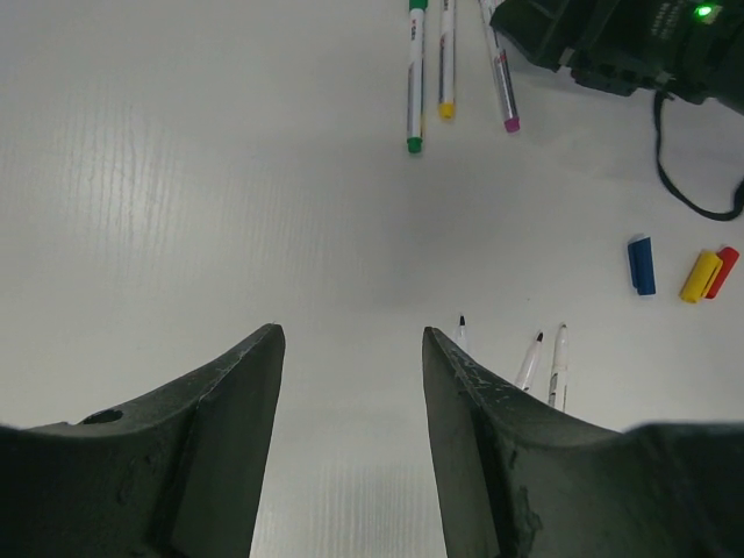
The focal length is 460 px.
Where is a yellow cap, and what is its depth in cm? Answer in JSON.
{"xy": [709, 264], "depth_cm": 33.3}
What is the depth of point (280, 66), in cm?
29.2
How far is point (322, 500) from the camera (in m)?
0.271
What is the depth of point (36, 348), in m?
0.250
